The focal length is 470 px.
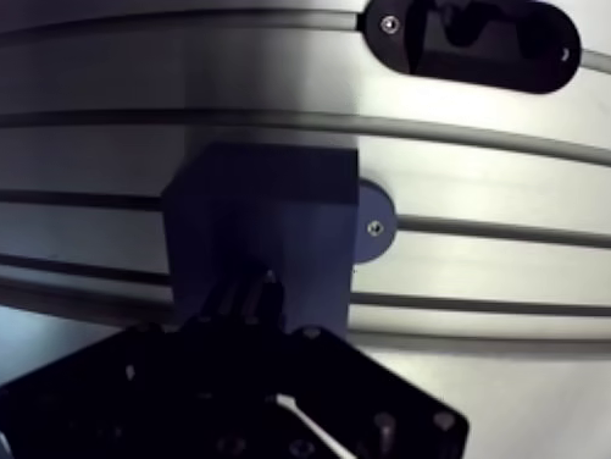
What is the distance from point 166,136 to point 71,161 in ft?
0.214

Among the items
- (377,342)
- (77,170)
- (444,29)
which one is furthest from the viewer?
(377,342)

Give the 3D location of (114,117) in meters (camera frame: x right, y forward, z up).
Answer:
(-0.106, 0.238, 0.062)

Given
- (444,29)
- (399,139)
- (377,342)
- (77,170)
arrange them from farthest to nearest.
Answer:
1. (377,342)
2. (77,170)
3. (399,139)
4. (444,29)

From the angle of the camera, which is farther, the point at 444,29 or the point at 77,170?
the point at 77,170

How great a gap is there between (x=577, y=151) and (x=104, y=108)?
25.5 centimetres

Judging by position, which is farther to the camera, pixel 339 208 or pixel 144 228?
pixel 144 228

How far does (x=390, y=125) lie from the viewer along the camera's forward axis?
226 mm

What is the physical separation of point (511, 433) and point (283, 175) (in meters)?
0.255

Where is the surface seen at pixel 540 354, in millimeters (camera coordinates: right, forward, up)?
(149, 263, -80)

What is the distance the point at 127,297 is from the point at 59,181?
0.284ft

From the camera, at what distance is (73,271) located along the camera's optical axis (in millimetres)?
285

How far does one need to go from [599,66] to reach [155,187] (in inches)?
9.68

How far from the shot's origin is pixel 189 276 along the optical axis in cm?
18.5

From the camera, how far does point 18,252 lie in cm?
27.9

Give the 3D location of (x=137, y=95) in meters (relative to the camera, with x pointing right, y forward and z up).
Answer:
(-0.088, 0.225, 0.069)

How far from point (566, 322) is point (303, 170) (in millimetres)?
196

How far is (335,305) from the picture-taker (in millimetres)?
185

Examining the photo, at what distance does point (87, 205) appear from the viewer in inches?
10.25

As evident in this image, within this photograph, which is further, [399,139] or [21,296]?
[21,296]

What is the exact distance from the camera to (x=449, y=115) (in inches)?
8.39

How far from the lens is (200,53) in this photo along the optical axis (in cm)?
21.3

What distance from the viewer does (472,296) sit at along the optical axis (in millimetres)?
256
